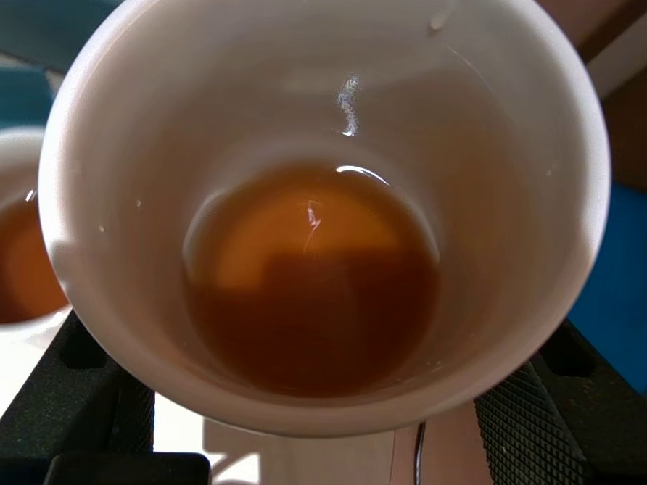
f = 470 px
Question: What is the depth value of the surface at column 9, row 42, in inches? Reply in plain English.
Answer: Maybe 10.1 in.

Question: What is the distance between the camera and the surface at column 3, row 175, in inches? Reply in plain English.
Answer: Depth: 6.2 in.

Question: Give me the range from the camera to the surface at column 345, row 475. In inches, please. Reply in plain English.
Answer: That's 8.9 in.

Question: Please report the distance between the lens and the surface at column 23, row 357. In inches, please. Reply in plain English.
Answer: The depth is 8.6 in.

